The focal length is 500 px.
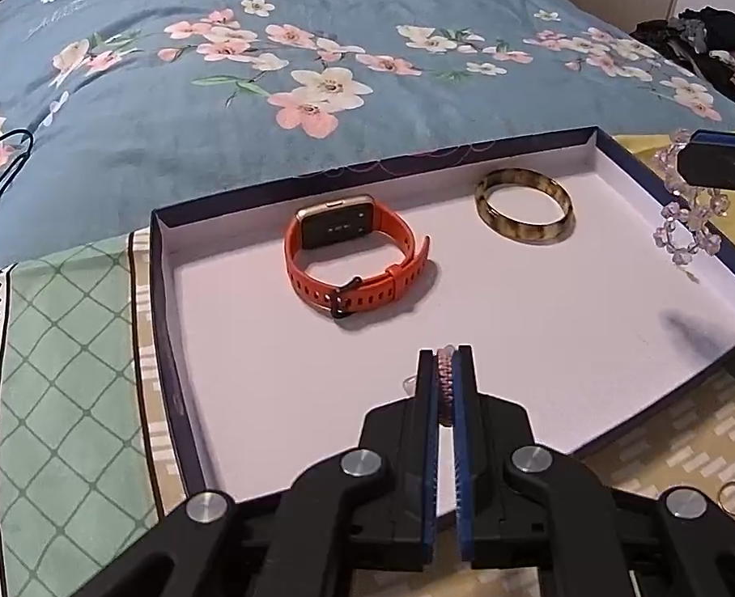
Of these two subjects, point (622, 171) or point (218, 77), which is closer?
point (622, 171)

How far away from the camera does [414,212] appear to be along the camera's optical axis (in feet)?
0.952

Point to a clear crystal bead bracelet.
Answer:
[687,221]

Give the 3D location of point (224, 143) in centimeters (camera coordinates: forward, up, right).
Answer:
(43.9, 14.0, -13.7)

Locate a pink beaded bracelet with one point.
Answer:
(446,387)

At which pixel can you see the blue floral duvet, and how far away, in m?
(274,55), 0.571 m

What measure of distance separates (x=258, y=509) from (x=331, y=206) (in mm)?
191

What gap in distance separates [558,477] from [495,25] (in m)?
0.943

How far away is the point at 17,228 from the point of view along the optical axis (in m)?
0.364

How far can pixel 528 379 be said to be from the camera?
216mm

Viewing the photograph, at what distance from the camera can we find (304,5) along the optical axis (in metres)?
0.794

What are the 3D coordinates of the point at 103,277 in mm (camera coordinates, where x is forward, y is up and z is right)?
(250, 7, -148)

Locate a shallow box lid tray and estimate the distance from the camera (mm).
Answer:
(177,298), 242 mm

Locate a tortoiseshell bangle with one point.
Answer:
[525, 205]

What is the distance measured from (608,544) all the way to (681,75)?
945mm

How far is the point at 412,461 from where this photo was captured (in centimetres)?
8.7

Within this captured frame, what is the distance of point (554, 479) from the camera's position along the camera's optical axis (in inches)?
2.92

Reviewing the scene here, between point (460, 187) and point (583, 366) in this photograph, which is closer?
point (583, 366)

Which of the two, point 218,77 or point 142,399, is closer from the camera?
point 142,399

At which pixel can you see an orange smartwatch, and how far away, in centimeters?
(355, 253), 26.5 centimeters

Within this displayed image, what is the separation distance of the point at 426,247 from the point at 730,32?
170.6 cm

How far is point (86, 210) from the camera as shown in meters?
0.379

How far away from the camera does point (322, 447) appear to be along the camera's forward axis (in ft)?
0.640
